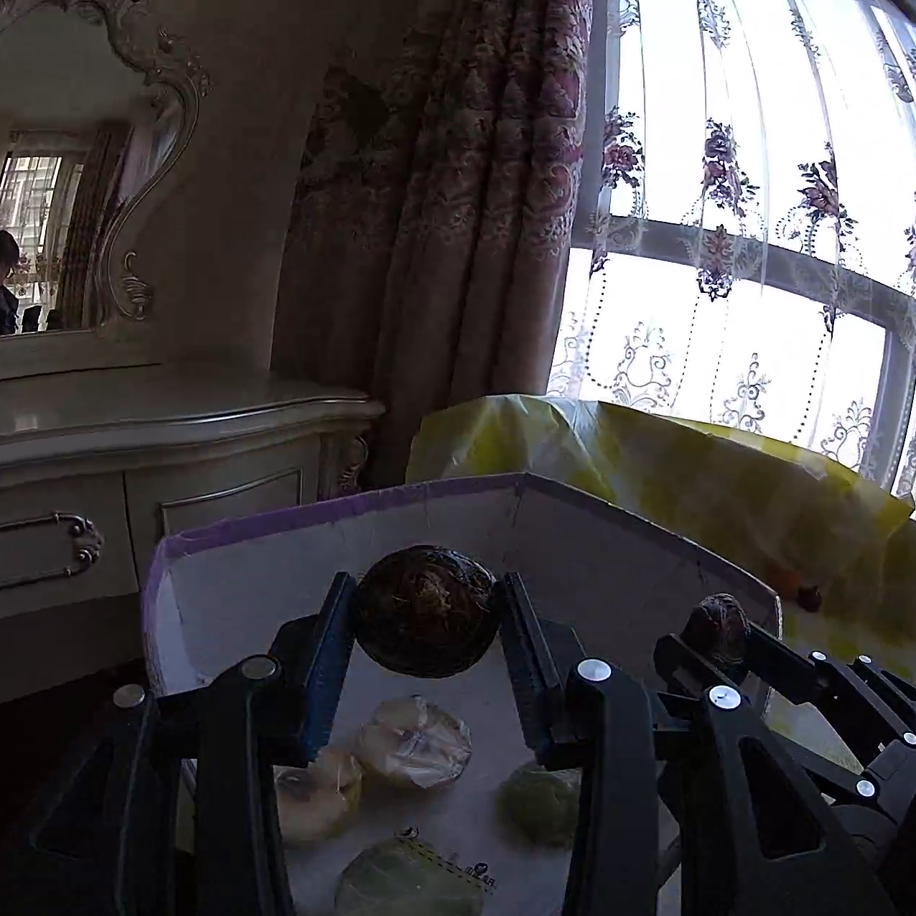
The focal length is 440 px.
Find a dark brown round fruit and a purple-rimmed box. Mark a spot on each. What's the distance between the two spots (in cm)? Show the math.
Dark brown round fruit: at (424, 617), depth ~ 10.4 cm
Purple-rimmed box: at (355, 505), depth ~ 28.9 cm
Difference across the image ~ 5.0 cm
Depth difference = 28.9 - 10.4 = 18.5 cm
Total distance = sqrt(difference across the image**2 + depth difference**2) = sqrt(5.0**2 + 18.5**2) = 19.2 cm
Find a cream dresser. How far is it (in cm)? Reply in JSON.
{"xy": [67, 459], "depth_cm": 31.3}
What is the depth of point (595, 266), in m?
0.640
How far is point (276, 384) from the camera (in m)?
0.623
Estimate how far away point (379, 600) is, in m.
0.108
